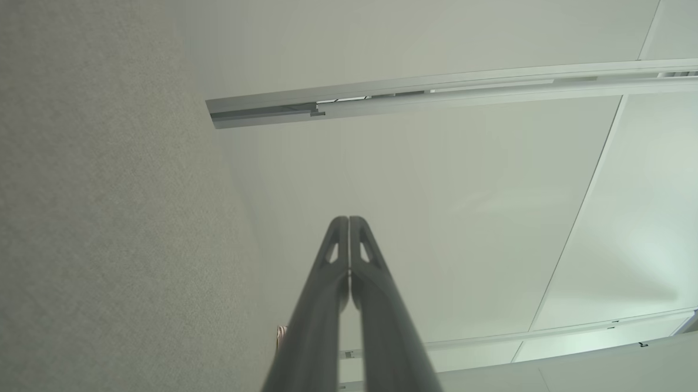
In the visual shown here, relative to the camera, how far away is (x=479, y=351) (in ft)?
3.576

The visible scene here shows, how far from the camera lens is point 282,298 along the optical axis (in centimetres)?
94.1

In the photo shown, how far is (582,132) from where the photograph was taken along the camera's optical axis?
0.636 meters

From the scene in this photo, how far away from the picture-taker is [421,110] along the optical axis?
614mm

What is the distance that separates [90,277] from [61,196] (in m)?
0.047

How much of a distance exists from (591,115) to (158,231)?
0.817 meters

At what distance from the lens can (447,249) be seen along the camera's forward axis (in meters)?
0.832

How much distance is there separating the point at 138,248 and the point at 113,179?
0.049m

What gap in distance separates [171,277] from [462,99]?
0.613 m

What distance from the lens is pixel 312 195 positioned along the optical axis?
733 mm

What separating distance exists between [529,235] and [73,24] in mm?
952

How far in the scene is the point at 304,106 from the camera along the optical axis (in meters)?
0.613

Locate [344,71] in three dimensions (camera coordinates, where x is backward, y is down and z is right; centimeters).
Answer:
(-56.8, -24.9, -1.1)

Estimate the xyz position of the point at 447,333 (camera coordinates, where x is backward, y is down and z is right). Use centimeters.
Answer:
(-105.3, 49.7, 35.4)

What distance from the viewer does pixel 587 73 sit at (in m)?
0.560

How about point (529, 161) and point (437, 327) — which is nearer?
point (529, 161)

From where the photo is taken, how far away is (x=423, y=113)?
0.621m

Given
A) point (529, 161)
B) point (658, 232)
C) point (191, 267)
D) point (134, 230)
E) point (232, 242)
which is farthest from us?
point (658, 232)

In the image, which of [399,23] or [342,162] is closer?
[399,23]

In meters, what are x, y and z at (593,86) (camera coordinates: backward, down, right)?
(-0.573, -0.229, 0.512)

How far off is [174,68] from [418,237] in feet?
2.261

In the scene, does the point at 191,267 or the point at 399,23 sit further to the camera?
the point at 399,23

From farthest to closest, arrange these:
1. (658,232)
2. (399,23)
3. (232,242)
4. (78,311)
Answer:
(658,232) → (399,23) → (232,242) → (78,311)
